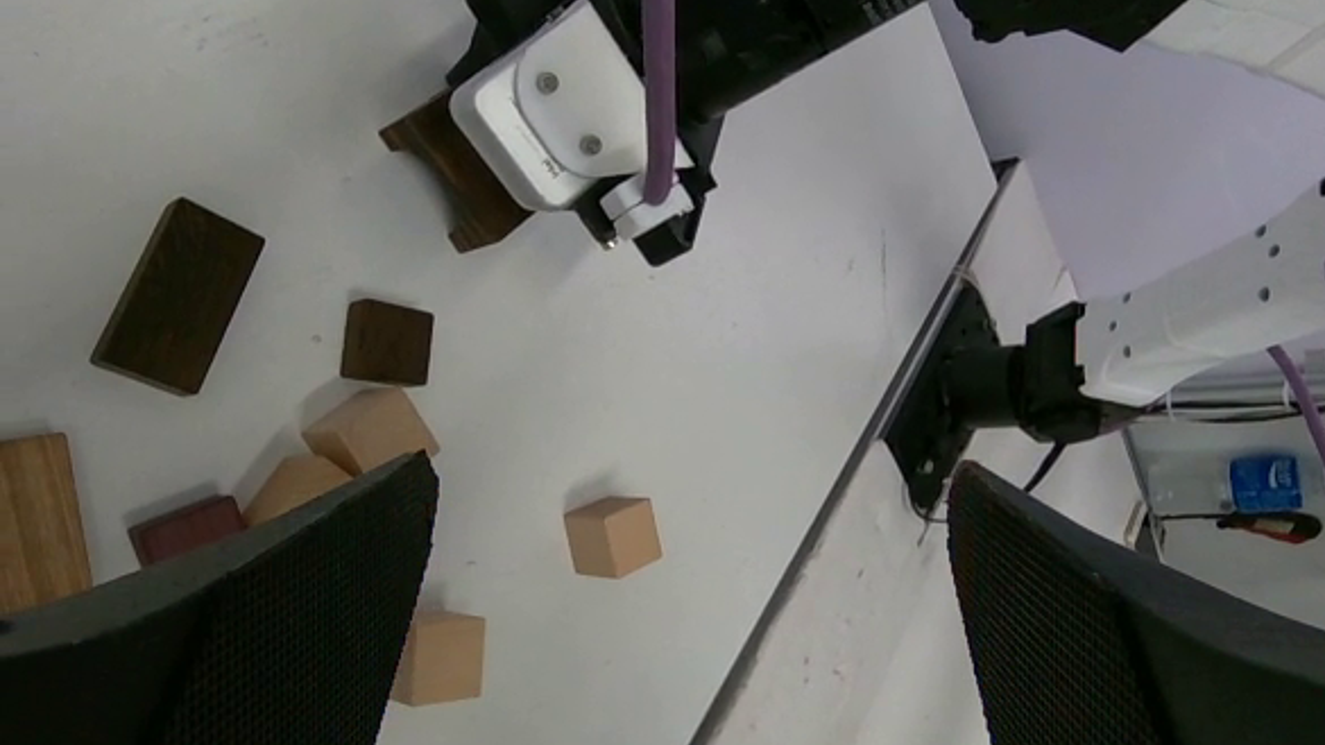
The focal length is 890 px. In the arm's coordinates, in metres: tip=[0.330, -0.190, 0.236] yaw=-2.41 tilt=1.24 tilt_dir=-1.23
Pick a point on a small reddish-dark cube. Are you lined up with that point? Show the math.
Small reddish-dark cube: at (204, 521)
Where the gripper would land, going straight down: (214, 497)
Gap right in the picture: about -0.007 m
Gap up in the picture: about -0.009 m
Picture right, in the arm's axes = (cos(yaw), sin(yaw)) = (cos(-2.41), sin(-2.41)) = (-0.744, -0.668)
Picture up, in the arm's axes = (-sin(yaw), cos(yaw)) = (0.668, -0.744)
Move = gap right * picture right + gap up * picture up = -0.007 * (-0.744, -0.668) + (-0.009) * (0.668, -0.744) = (-0.001, 0.011) m
New position = tip + move = (0.330, -0.190) + (-0.001, 0.011) = (0.329, -0.179) m
Length of the move = sqrt((-0.001)^2 + 0.011^2) = 0.011 m
Lined up (within 0.02 m)? 0.011 < 0.02, so yes
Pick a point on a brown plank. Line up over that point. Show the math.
Brown plank: at (168, 322)
Where the gripper would land, going straight down: (214, 497)
Gap right in the picture: about -0.024 m
Gap up in the picture: about 0.054 m
Picture right, in the arm's axes = (cos(yaw), sin(yaw)) = (cos(-2.41), sin(-2.41)) = (-0.744, -0.668)
Picture up, in the arm's axes = (-sin(yaw), cos(yaw)) = (0.668, -0.744)
Move = gap right * picture right + gap up * picture up = -0.024 * (-0.744, -0.668) + 0.054 * (0.668, -0.744) = (0.054, -0.024) m
New position = tip + move = (0.330, -0.190) + (0.054, -0.024) = (0.384, -0.214) m
Length of the move = sqrt(0.054^2 + (-0.024)^2) = 0.059 m
Lined up before moving (within 0.02 m)? 0.059 >= 0.02, so no
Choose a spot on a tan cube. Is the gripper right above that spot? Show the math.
Tan cube: at (612, 533)
Where the gripper would land, going straight down: (214, 497)
Gap right in the picture: about 0.158 m
Gap up in the picture: about -0.011 m
Picture right, in the arm's axes = (cos(yaw), sin(yaw)) = (cos(-2.41), sin(-2.41)) = (-0.744, -0.668)
Picture up, in the arm's axes = (-sin(yaw), cos(yaw)) = (0.668, -0.744)
Move = gap right * picture right + gap up * picture up = 0.158 * (-0.744, -0.668) + (-0.011) * (0.668, -0.744) = (-0.125, -0.097) m
New position = tip + move = (0.330, -0.190) + (-0.125, -0.097) = (0.205, -0.287) m
Length of the move = sqrt((-0.125)^2 + (-0.097)^2) = 0.158 m
Lined up (within 0.02 m)? 0.158 >= 0.02, so no
